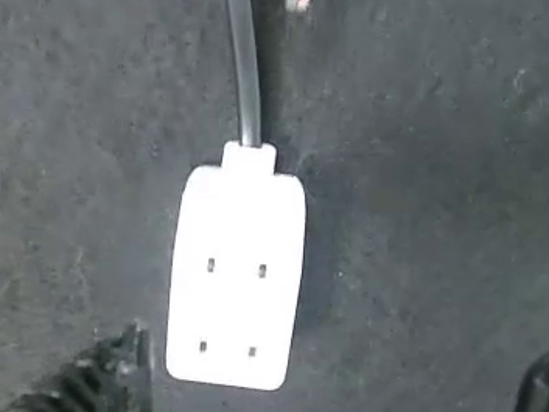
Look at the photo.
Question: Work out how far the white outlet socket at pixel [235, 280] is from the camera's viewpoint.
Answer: approx. 16.5 cm

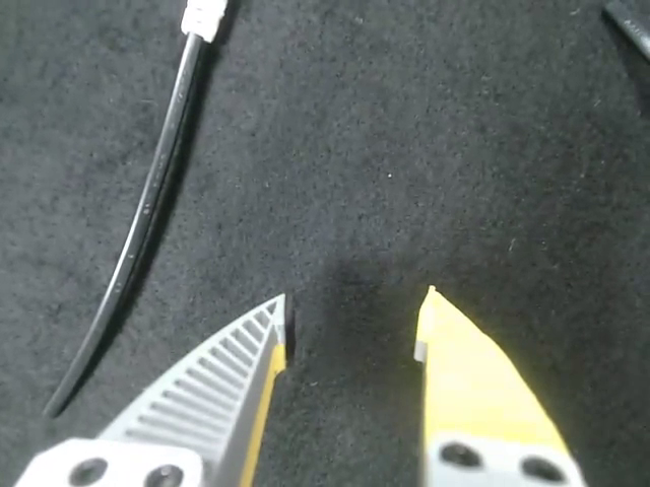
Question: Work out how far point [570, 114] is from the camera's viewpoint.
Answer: approx. 14.9 cm

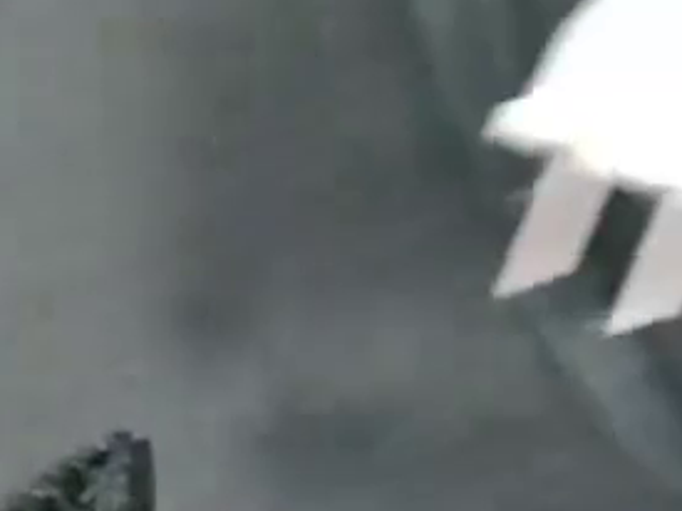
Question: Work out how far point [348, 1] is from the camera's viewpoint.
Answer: approx. 12.1 cm

